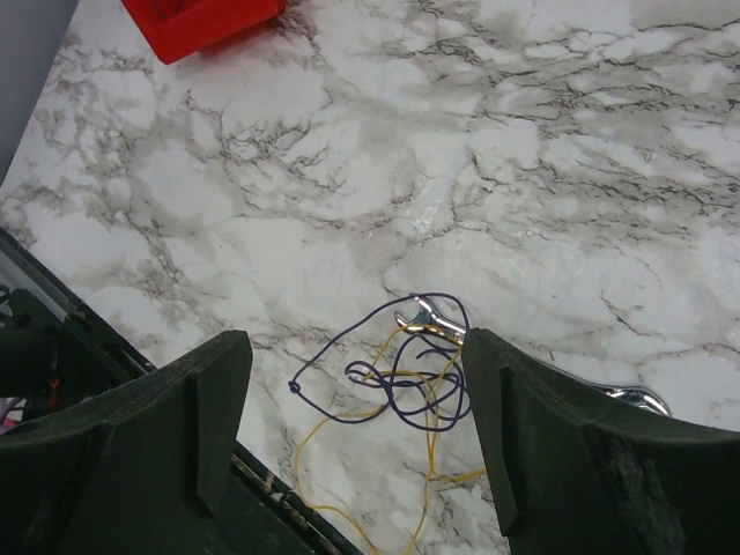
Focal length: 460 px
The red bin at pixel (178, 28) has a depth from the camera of 0.358 meters.
